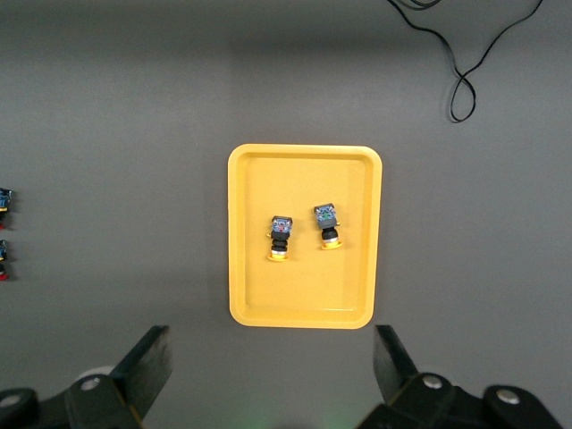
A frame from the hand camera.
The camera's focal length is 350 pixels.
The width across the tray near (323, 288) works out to 26.5 centimetres.
